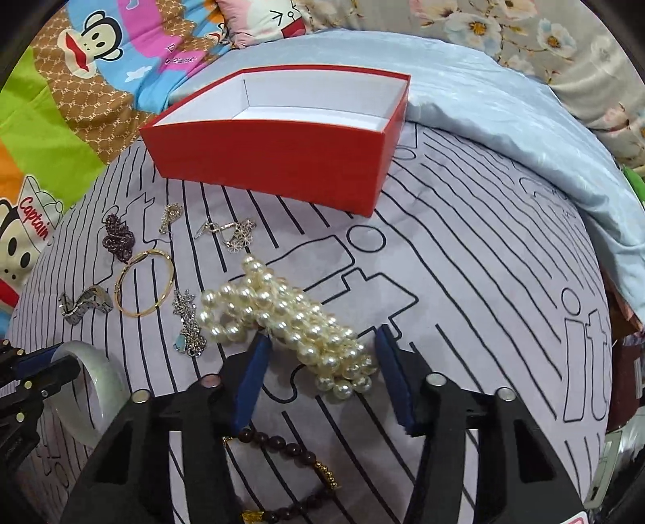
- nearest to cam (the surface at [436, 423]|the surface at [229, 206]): surface at [436, 423]
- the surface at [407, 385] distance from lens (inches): 2.9
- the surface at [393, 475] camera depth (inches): 3.4
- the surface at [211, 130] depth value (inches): 5.7
